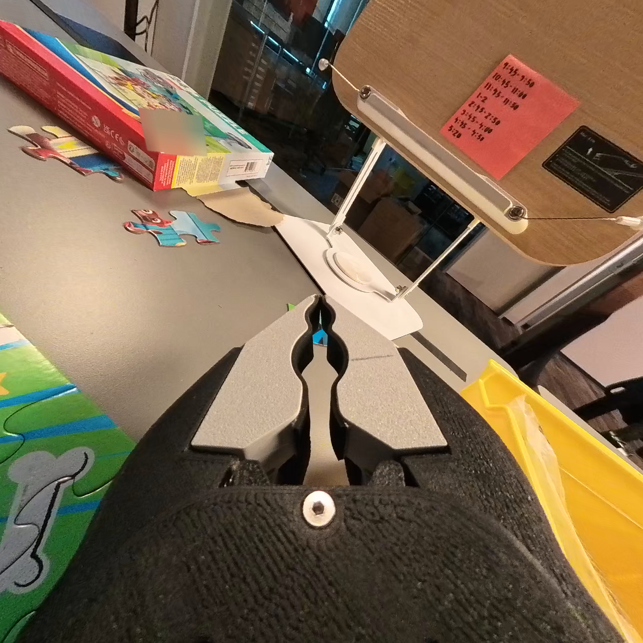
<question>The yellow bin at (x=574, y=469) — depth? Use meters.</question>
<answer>approx. 0.168 m</answer>
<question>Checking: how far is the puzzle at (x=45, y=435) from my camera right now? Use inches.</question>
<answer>approx. 4.4 in</answer>
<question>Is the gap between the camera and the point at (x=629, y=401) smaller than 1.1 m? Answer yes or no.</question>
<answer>no</answer>
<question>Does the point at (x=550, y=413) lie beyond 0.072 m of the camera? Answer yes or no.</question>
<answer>yes</answer>
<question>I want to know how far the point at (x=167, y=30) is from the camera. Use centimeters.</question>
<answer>approx. 249.4 cm</answer>
